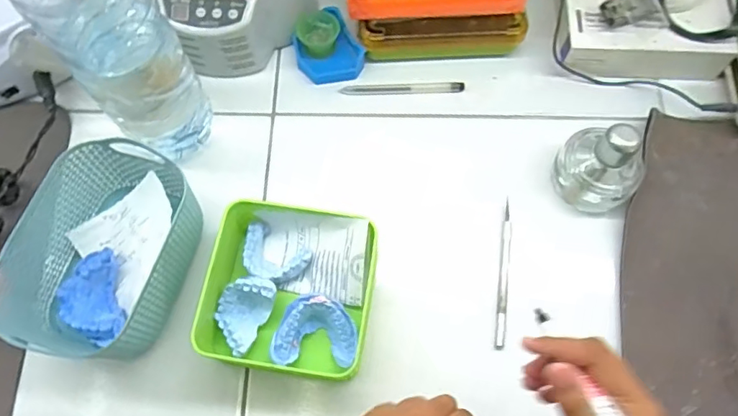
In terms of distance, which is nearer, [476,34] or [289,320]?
[289,320]

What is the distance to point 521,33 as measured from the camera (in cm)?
54.6

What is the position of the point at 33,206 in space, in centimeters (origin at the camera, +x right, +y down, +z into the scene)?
(-27.2, -0.1, 43.2)

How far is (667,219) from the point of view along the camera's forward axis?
1.627 feet

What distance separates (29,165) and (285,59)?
269 mm

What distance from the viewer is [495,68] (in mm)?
561

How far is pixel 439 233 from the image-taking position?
515mm

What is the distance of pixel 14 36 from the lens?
49.1cm

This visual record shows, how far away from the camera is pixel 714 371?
451 millimetres

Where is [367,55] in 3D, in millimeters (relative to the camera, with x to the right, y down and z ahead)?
(-2, -158, 551)

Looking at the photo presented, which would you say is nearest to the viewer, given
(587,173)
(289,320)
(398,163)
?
(289,320)

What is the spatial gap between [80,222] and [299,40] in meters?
0.28

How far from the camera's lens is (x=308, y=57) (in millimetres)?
563

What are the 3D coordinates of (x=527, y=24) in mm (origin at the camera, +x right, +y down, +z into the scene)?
(161, -187, 542)

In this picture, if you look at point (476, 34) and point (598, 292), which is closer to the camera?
point (598, 292)

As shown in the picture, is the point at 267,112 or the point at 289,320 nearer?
the point at 289,320

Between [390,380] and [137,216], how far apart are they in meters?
0.27

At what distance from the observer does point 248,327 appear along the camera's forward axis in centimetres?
45.0

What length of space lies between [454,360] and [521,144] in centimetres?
22.6

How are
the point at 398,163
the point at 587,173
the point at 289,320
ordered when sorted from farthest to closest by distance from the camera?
1. the point at 398,163
2. the point at 587,173
3. the point at 289,320

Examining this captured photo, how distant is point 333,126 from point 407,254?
155mm

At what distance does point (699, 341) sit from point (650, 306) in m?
0.05

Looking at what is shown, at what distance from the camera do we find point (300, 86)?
559 millimetres
